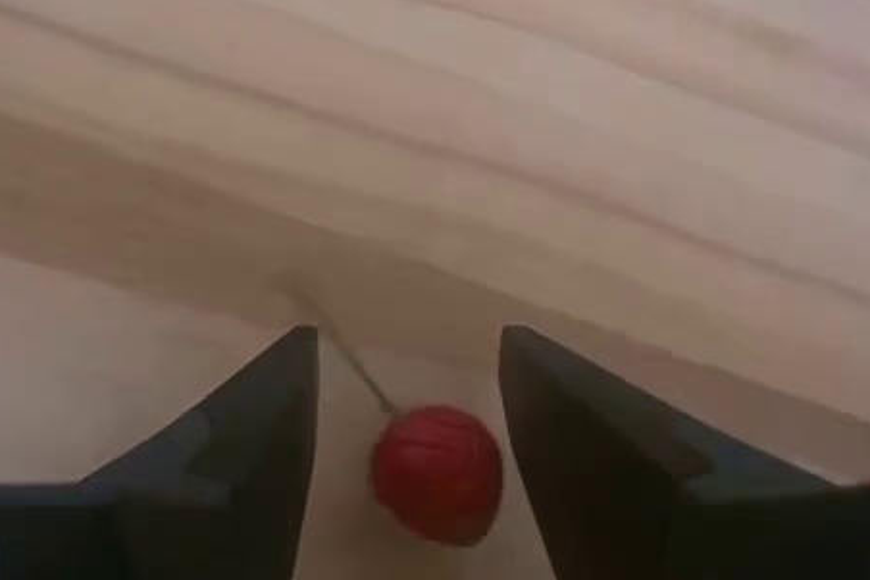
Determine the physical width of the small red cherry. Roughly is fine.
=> Something like 2cm.
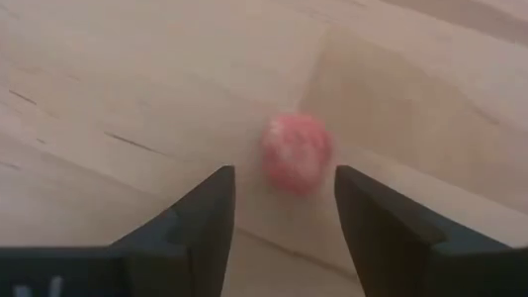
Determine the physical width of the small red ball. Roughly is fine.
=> Something like 3cm.
